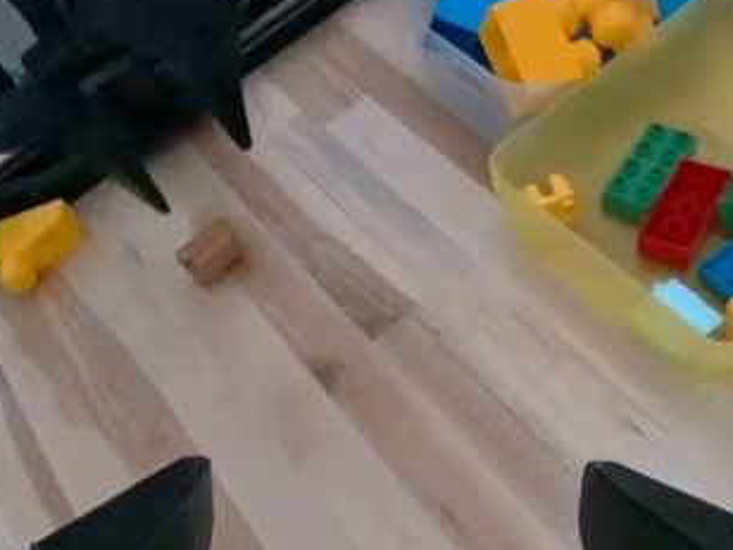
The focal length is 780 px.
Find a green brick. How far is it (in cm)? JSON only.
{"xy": [667, 144], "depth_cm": 48.5}
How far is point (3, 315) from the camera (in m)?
0.610
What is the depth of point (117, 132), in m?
0.401
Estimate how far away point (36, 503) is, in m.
0.515
